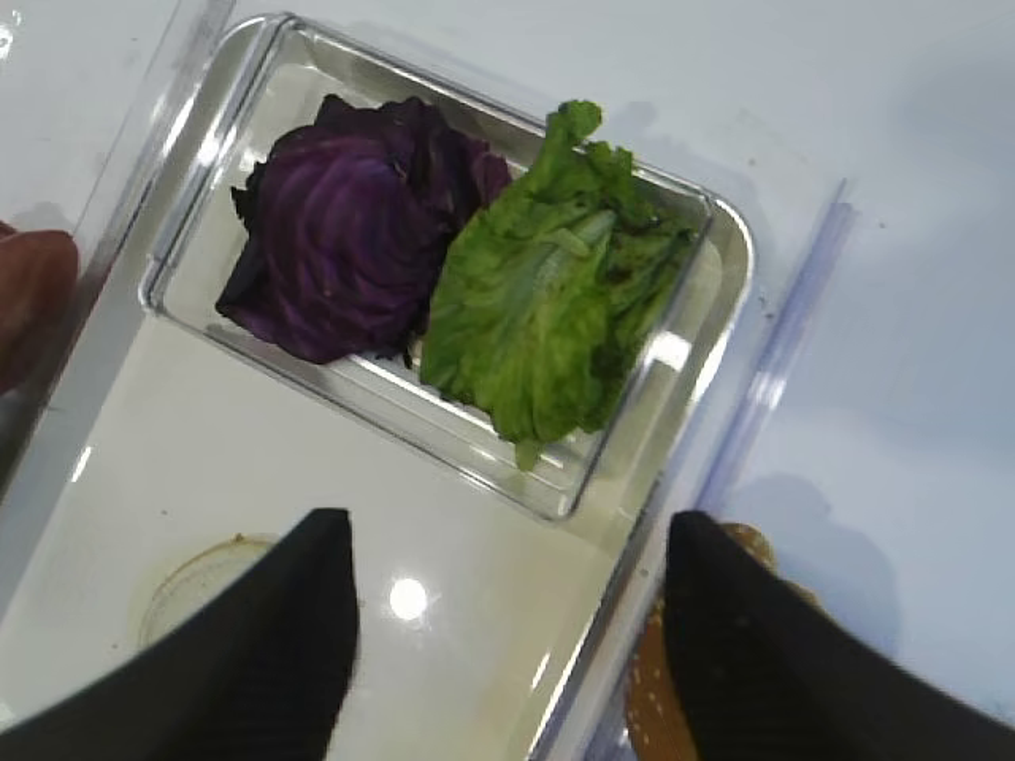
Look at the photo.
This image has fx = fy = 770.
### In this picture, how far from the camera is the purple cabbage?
307 millimetres.

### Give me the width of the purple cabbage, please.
93 millimetres.

